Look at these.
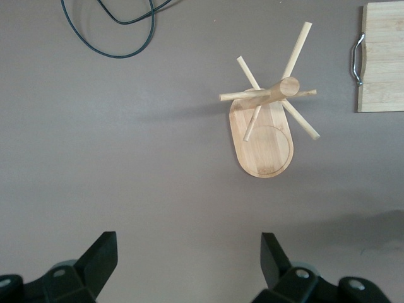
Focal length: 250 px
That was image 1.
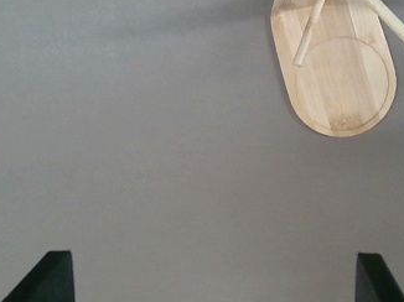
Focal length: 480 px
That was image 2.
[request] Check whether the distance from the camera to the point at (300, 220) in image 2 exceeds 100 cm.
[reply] no
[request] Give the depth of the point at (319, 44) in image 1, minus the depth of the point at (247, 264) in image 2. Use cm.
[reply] -10.6
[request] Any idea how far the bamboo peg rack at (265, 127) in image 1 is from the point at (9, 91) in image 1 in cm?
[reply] 64.5
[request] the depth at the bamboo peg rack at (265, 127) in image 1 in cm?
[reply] 59.0
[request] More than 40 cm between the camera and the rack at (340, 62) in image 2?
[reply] yes
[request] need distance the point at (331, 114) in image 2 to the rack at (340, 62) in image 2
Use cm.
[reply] 6.8
